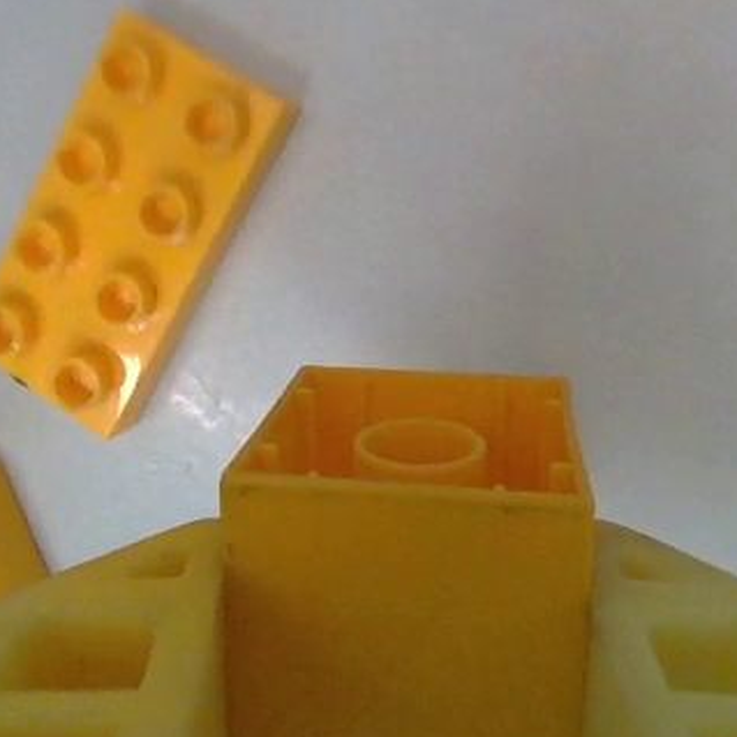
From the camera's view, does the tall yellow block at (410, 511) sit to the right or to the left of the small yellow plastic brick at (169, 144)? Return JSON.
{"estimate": "right"}
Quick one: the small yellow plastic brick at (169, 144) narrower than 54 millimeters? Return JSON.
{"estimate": true}
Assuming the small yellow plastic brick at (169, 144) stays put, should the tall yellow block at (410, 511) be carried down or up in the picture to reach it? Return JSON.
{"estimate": "up"}
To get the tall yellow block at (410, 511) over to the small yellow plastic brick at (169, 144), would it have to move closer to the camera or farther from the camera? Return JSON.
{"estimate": "farther"}
